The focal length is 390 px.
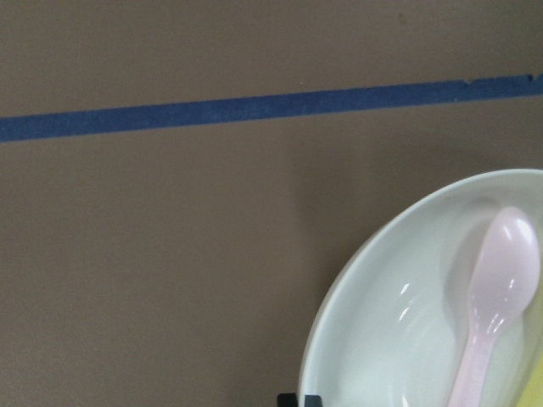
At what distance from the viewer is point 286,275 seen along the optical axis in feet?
0.613

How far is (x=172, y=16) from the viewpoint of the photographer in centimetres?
17.4

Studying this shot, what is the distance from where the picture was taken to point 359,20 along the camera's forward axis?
0.183 meters

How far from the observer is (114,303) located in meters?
0.178

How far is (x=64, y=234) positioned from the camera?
6.83 inches

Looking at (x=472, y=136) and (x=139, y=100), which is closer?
(x=139, y=100)

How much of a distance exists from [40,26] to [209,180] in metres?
0.097

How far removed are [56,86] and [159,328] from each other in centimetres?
11.7

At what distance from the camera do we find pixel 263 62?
0.589 feet

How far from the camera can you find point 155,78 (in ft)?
0.575

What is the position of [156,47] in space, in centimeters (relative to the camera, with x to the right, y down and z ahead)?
(-5.1, -7.0, 17.4)

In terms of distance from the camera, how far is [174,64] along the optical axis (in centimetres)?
17.6

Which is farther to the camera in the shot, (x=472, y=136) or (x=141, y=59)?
(x=472, y=136)

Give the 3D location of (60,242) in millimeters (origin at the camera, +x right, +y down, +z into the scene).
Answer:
(-93, 16, 174)

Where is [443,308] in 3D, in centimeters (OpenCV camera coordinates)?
(8.1, 4.9, 18.5)

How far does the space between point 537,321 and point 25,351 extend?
9.36 inches

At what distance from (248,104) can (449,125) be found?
0.099 metres

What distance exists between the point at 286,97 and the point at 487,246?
0.375ft

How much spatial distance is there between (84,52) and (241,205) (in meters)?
0.095

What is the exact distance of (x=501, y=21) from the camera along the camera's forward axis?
192mm
